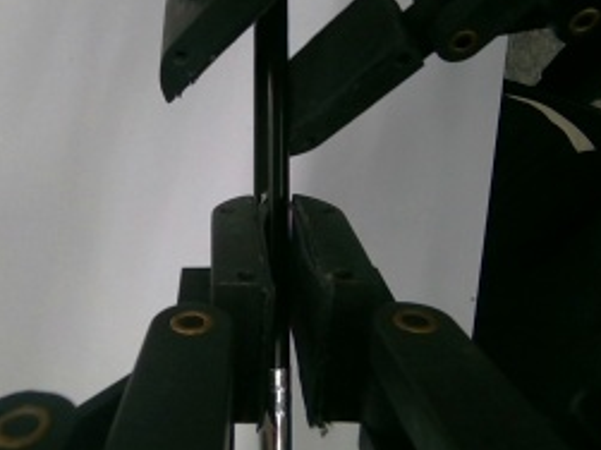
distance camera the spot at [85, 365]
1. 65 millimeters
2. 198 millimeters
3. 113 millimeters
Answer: 2. 198 millimeters
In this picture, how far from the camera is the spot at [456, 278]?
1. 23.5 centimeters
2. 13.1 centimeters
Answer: 1. 23.5 centimeters
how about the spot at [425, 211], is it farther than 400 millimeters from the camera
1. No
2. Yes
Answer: 1. No
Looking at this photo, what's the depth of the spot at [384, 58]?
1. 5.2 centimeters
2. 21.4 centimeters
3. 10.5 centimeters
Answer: 3. 10.5 centimeters
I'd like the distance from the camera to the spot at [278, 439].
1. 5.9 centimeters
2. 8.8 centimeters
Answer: 2. 8.8 centimeters
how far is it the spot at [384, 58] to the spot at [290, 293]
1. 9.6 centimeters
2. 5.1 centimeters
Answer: 2. 5.1 centimeters
